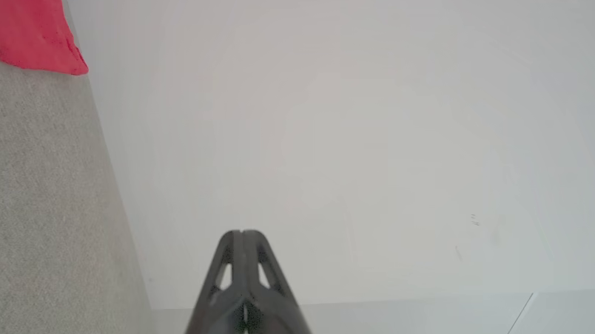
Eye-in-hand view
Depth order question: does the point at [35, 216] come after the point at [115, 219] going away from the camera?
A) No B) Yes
A
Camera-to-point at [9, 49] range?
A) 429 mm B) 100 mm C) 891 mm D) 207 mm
D
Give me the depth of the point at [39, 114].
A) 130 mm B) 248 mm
B
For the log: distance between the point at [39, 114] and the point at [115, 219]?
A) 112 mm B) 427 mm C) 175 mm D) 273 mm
C
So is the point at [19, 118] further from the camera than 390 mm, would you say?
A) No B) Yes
A
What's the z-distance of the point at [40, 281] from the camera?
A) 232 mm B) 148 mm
A
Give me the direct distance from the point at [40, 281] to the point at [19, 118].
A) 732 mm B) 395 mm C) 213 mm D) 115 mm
D
